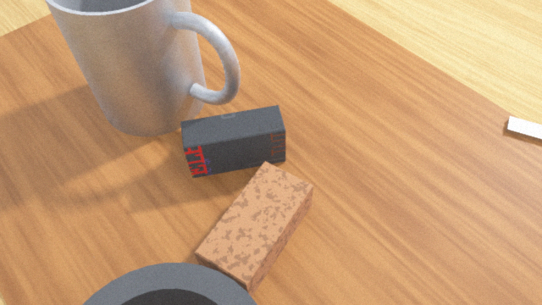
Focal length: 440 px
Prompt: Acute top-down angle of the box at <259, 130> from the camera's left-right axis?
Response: 11 deg

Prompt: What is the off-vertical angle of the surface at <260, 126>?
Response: 90 deg

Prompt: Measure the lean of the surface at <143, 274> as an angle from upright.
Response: 90 deg

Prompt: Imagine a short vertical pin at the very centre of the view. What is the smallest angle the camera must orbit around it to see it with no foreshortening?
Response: 54 deg

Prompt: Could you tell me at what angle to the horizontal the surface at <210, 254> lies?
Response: 1 deg

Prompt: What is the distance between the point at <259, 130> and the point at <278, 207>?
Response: 2 inches

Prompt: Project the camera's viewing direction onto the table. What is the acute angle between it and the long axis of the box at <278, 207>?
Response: 34 deg

